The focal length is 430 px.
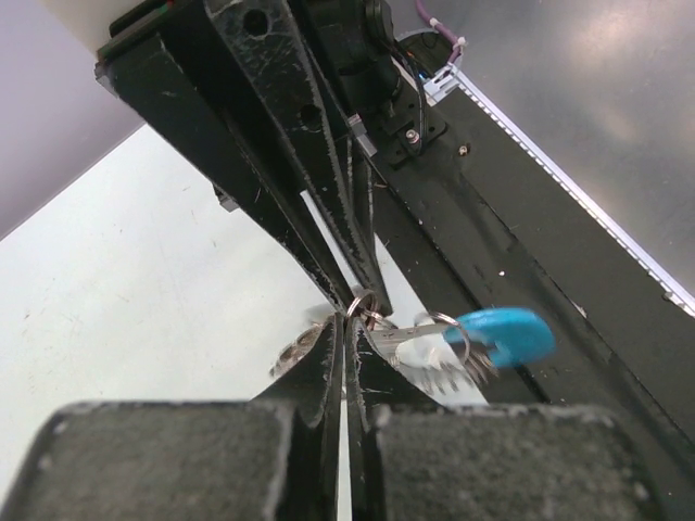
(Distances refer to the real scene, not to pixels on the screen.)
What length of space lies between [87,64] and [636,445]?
778mm

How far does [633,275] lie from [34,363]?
0.688 m

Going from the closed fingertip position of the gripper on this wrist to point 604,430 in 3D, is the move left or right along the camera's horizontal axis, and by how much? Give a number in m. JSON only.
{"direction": "right", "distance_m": 0.022}

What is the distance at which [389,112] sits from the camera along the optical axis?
45.2 centimetres

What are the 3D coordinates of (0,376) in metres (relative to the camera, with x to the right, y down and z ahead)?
(-0.477, 0.153, 0.571)

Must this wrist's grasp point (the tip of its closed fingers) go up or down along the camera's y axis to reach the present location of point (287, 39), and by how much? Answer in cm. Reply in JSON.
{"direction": "up", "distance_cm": 8.6}

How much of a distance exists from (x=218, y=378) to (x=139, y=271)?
19.7 centimetres

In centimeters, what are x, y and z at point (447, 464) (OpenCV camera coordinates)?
(0.7, 1.5, 3.1)

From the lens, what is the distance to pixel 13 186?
0.697 meters

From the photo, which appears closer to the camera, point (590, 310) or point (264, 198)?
point (264, 198)

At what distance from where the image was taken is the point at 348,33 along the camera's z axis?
1.175ft

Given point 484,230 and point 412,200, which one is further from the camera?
point 412,200

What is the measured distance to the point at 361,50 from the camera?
0.366 meters

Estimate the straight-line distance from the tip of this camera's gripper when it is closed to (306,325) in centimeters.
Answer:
27.9

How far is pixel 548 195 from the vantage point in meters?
0.366

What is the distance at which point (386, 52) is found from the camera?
39.3cm

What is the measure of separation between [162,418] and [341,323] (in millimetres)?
93

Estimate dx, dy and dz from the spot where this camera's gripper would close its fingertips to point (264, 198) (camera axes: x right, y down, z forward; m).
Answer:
(-0.031, -0.042, 0.010)

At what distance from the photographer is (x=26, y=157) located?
67.2cm

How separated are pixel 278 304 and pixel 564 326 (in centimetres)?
26.7

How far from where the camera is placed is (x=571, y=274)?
1.105ft

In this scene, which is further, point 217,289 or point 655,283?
point 217,289

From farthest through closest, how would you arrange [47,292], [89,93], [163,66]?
[89,93]
[47,292]
[163,66]

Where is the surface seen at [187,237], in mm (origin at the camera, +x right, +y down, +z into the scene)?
(-204, -33, 526)

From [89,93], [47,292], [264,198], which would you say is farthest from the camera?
[89,93]

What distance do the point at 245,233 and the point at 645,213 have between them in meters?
0.389

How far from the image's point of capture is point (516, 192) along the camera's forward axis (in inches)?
14.90
